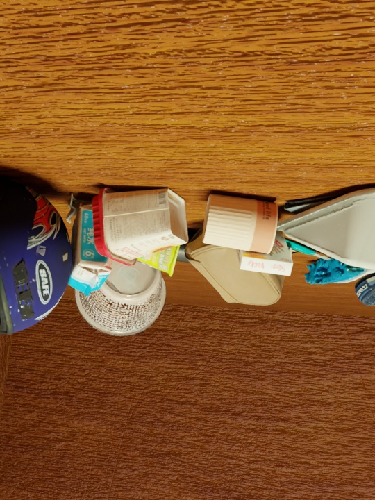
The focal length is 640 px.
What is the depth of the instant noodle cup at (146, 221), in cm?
101.4
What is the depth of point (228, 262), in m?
1.190
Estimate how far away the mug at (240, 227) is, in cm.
101.0
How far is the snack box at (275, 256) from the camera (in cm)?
107.5
